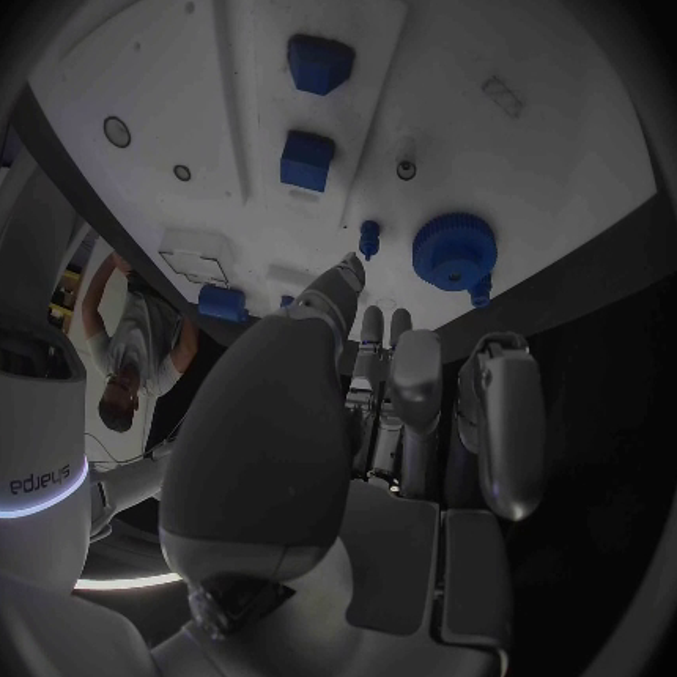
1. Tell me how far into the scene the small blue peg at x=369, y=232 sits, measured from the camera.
13.3 centimeters
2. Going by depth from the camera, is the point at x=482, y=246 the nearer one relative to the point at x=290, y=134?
no
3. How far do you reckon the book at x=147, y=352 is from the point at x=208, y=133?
not visible
